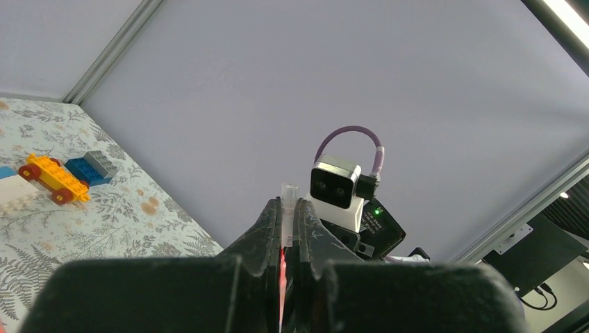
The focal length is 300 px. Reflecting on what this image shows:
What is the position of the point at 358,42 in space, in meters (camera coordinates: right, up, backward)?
(0.153, 0.313, -0.733)

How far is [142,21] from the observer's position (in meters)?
0.76

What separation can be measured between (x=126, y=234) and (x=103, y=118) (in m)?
0.41

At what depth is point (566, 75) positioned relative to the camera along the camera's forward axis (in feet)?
2.28

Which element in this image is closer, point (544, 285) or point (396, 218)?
point (396, 218)

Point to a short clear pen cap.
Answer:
[289, 201]

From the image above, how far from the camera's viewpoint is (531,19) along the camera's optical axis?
685 millimetres

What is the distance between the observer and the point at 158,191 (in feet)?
2.56

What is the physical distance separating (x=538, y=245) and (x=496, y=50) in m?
0.54

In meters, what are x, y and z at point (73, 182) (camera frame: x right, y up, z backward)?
(-0.405, -0.024, -0.539)

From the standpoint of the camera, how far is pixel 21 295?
37.6cm

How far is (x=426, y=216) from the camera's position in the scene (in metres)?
0.78

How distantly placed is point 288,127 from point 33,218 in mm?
538

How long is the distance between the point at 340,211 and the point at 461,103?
606 mm

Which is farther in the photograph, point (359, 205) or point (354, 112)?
point (354, 112)

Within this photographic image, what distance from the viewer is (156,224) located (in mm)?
677

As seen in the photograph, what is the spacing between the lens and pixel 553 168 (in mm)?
727
